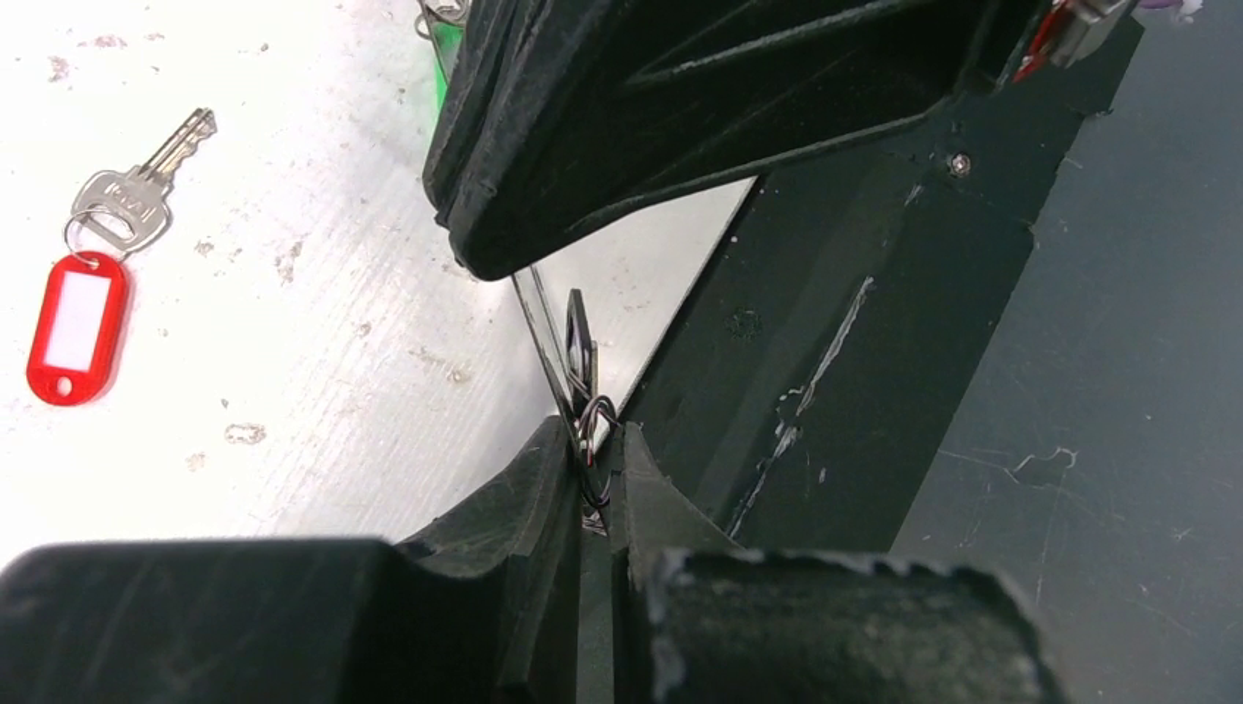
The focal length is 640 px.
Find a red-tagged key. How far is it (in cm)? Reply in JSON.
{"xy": [88, 289], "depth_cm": 19.8}
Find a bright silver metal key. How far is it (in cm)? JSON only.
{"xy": [126, 194], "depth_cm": 20.2}
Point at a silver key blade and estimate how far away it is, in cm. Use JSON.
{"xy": [195, 128], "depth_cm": 20.8}
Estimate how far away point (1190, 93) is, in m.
0.334
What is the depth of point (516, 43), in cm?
8.0
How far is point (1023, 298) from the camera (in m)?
0.300
